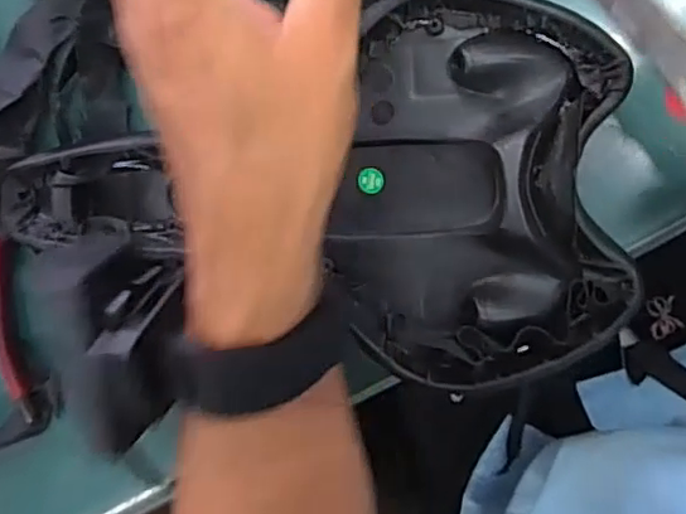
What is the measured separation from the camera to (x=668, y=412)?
0.47m

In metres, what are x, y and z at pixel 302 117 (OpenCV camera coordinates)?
(-0.011, -0.040, 0.199)

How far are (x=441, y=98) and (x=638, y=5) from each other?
81 mm

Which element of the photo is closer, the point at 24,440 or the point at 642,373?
the point at 24,440

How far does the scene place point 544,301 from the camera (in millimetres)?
278

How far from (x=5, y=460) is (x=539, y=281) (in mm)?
278

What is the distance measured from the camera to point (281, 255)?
0.692ft

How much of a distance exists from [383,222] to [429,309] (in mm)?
39

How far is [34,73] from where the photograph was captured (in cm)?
34.5

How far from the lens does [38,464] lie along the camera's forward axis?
1.254 ft

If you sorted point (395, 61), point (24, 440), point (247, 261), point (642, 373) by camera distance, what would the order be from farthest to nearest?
point (642, 373) → point (24, 440) → point (395, 61) → point (247, 261)

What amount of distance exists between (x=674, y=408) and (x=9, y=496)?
0.38m

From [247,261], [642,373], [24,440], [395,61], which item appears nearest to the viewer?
[247,261]

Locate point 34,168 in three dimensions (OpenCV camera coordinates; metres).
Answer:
(-0.134, -0.041, 0.320)

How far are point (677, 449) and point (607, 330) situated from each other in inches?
4.17

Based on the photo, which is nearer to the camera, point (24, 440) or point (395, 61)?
point (395, 61)

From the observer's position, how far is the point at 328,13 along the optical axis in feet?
0.66

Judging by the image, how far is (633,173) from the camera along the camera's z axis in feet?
1.00

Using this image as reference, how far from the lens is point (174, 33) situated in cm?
19.2

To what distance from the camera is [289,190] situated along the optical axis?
0.20 meters

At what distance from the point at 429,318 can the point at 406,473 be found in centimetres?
33.2

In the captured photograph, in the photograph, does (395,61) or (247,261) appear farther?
(395,61)

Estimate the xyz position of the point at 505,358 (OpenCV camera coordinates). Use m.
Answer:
(0.064, 0.037, 0.291)
